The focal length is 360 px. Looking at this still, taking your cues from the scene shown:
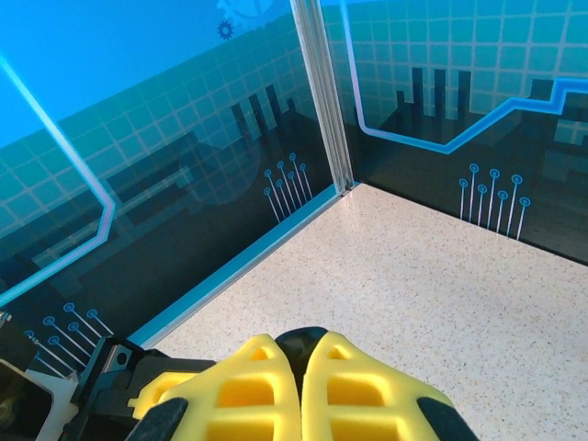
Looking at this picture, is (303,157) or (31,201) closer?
(31,201)

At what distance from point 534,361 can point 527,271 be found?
166 millimetres

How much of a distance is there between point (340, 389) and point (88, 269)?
2.236ft

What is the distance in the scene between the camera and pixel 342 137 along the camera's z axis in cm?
86.9

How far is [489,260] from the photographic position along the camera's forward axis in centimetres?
63.5

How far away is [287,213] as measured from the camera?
89.4 centimetres

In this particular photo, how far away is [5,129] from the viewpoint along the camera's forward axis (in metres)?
0.497

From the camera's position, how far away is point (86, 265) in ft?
2.073

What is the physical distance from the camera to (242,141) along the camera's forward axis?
74.1 cm

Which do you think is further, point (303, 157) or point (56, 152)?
point (303, 157)

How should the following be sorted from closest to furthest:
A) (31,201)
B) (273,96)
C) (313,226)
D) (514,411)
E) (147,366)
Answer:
(147,366), (514,411), (31,201), (273,96), (313,226)

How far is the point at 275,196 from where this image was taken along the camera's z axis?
84.9 centimetres

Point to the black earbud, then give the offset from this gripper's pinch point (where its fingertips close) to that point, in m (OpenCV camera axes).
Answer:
[308, 343], offset (0.002, -0.006, -0.006)

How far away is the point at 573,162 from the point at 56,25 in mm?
753

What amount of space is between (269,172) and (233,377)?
757 millimetres

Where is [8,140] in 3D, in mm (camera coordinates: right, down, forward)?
(-406, -119, 504)

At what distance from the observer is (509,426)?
17.39 inches

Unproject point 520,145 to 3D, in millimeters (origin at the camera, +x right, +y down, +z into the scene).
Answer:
(352, -123, 557)
